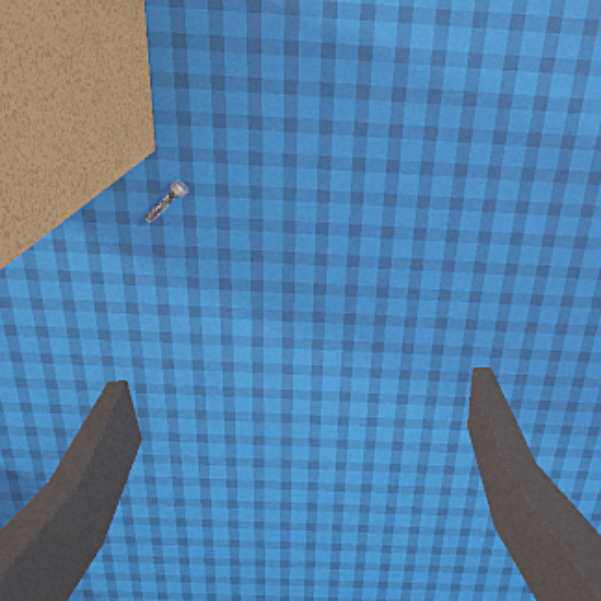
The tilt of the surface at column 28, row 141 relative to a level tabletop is 90 degrees.
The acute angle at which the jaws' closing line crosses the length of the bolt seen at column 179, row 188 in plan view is 41 degrees.
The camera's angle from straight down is 24 degrees.
